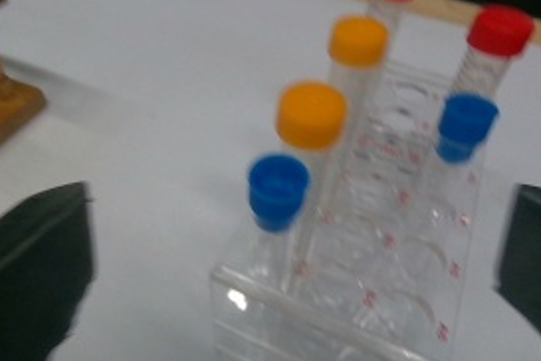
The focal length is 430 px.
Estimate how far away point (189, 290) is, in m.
0.22
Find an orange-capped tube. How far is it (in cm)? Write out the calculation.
Location: (312, 118)
Edges: (275, 113), (346, 121)
Apparent size = sqrt((346 - 275)^2 + (121 - 113)^2) = 71 px
True size ≈ 2.1 cm
Distance from the camera = focal length * true size / apparent size = 430 * 2.1 / 71 = 12.7 cm
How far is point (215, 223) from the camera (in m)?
0.24
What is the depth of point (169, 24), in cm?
38.4
